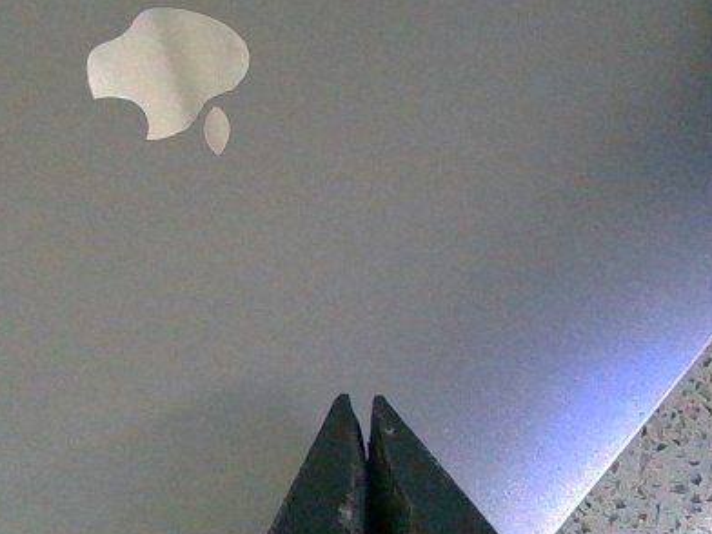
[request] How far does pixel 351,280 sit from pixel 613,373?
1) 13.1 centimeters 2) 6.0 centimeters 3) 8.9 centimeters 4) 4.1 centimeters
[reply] 2)
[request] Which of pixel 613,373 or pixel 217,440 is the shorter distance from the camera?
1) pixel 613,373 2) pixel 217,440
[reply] 2)
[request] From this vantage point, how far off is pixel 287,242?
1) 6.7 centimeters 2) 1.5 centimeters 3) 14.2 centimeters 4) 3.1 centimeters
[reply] 3)
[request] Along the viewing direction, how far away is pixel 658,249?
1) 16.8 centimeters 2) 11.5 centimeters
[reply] 1)
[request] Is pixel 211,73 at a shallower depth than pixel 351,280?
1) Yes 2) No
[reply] 2)
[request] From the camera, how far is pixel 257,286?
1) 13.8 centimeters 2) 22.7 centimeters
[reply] 1)
